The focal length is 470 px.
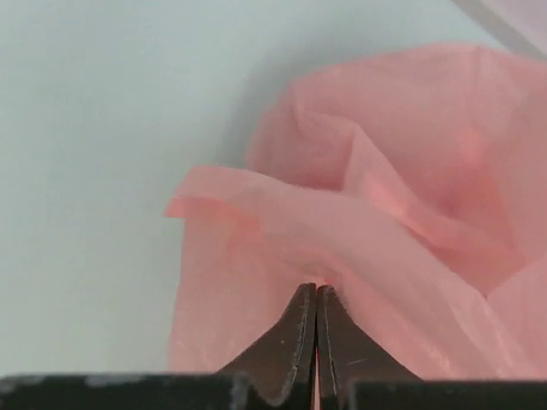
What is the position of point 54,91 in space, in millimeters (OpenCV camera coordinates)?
(-132, -69, 303)

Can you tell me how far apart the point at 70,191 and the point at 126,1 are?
12.9 cm

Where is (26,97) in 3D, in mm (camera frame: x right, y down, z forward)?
(-146, -64, 299)

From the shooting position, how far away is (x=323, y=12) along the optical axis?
1.189 ft

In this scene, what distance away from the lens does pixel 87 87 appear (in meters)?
0.309

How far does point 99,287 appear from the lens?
29.5cm

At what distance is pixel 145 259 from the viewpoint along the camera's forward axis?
0.305 metres

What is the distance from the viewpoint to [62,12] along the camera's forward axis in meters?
0.311

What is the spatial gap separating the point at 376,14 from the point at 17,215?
0.293 m

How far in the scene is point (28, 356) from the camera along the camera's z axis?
280 millimetres

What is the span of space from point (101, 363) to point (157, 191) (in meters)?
0.112

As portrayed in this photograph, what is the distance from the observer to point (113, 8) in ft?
1.047

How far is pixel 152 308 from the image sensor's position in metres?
0.302

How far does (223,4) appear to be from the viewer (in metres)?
0.340

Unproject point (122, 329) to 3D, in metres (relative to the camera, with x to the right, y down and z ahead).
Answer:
(-0.093, 0.077, 0.296)

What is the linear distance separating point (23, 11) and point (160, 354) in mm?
224

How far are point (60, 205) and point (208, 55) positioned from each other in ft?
0.451

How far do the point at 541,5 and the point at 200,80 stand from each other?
293 millimetres
